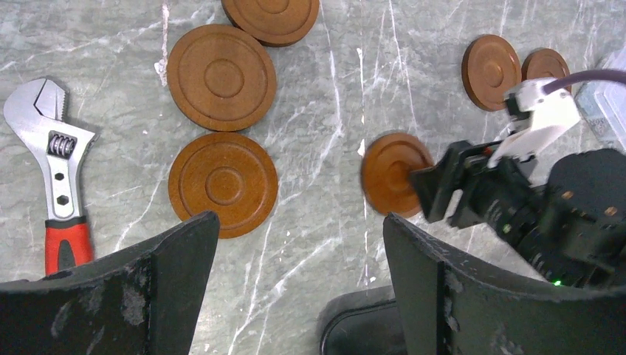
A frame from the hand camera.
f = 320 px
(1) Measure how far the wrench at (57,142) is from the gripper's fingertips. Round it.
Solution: 25 centimeters
